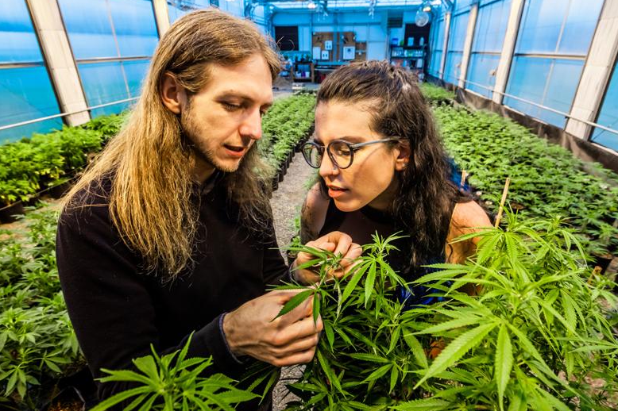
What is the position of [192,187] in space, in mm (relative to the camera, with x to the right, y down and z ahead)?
(-358, -55, 1035)

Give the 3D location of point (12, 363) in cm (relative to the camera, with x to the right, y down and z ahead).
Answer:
(-115, 62, 132)

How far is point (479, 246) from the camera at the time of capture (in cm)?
68

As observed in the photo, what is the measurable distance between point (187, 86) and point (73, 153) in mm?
5242

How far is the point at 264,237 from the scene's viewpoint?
1223 millimetres

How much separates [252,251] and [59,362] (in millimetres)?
951

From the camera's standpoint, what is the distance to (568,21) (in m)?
6.00

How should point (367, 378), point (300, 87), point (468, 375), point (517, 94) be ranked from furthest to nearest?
point (300, 87) → point (517, 94) → point (367, 378) → point (468, 375)

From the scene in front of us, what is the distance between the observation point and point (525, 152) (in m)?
4.11

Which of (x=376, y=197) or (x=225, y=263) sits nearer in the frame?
(x=225, y=263)

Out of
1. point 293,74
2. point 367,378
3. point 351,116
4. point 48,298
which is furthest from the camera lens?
point 293,74

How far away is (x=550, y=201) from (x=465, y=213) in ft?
7.86

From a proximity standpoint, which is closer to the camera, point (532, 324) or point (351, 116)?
point (532, 324)

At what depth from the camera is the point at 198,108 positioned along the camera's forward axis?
950mm

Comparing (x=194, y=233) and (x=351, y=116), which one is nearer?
(x=194, y=233)

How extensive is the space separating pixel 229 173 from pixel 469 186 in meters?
3.56

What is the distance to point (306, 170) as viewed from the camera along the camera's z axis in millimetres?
6134

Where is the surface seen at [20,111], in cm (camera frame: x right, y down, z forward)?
(-503, -164, 590)

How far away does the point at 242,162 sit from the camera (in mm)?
1234

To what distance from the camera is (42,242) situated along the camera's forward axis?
2122 millimetres

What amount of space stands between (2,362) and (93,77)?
8053 millimetres

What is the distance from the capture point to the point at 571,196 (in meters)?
2.93

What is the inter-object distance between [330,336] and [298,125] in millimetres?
6841
